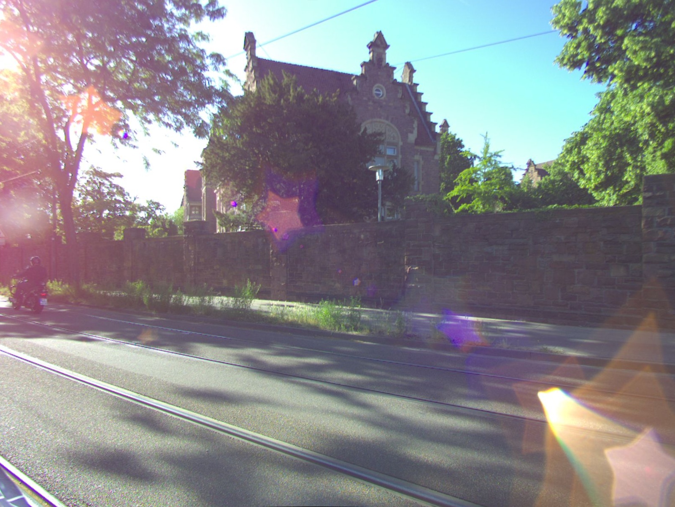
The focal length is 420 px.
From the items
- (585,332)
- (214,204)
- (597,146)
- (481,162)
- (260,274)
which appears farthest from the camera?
(214,204)

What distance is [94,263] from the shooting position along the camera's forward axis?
20879 millimetres

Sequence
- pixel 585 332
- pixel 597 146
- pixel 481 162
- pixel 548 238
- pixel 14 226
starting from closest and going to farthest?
pixel 585 332
pixel 548 238
pixel 597 146
pixel 14 226
pixel 481 162

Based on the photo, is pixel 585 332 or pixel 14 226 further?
pixel 14 226

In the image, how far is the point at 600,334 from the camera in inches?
302

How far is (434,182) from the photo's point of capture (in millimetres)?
38469

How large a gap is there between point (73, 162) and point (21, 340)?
8467 mm

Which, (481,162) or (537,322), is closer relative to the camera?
(537,322)

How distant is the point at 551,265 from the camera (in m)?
8.96

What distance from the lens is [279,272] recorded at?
13.3 metres

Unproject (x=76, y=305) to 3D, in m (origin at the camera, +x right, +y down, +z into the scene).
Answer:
(-8.93, 1.72, 13.94)

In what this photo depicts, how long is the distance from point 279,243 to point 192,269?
15.3 ft

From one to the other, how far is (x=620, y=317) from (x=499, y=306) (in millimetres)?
2142

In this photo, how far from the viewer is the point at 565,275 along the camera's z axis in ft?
28.9

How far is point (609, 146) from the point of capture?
49.4 ft

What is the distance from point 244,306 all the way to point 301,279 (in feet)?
11.0

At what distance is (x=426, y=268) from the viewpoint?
10458mm

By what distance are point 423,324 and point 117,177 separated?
43.3m

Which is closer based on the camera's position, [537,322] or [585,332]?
[585,332]

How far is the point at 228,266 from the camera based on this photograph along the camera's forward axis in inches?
587

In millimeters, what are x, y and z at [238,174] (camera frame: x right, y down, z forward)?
(-4471, -3463, 18845)

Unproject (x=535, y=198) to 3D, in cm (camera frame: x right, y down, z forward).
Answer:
(3549, -961, 7764)

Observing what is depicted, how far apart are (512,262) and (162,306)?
29.3 feet
